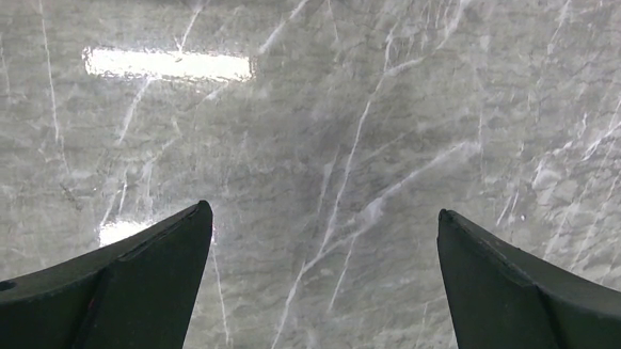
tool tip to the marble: 5.9 in
